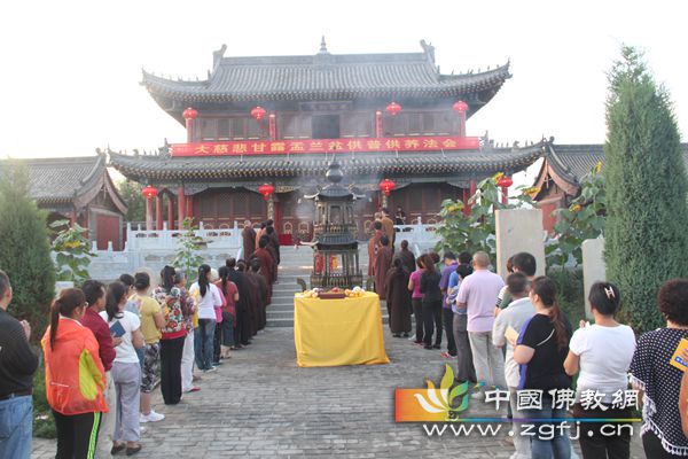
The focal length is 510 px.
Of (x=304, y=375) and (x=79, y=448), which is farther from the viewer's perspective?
(x=304, y=375)

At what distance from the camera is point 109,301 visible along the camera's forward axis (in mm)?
4273

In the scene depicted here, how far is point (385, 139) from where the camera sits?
20438mm

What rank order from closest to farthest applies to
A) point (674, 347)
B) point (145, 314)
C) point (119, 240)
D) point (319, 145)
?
point (674, 347) → point (145, 314) → point (319, 145) → point (119, 240)

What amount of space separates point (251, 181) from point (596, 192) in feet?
43.0

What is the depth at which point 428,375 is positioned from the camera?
22.4ft

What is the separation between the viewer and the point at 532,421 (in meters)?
3.52

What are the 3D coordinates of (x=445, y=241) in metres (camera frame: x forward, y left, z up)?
(12.45, -2.49, -0.29)

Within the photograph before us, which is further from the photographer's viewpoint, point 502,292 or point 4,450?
point 502,292

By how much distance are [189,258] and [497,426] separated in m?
10.7

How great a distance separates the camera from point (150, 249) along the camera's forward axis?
618 inches

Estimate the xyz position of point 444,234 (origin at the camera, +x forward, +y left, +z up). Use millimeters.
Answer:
(12469, -2462, -127)

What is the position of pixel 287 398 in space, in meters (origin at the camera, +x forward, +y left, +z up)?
(5.93, 0.66, -1.97)

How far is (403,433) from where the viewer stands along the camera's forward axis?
187 inches

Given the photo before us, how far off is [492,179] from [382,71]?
13188 mm

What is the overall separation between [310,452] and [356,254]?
589 centimetres

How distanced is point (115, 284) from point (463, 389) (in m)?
3.72

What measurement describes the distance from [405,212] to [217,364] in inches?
567

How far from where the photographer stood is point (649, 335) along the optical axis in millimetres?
2676

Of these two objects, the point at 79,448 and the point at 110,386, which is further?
the point at 110,386

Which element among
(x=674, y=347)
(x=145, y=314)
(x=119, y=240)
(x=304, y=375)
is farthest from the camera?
(x=119, y=240)

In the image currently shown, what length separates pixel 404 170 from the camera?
1980 centimetres

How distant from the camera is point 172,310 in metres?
5.52
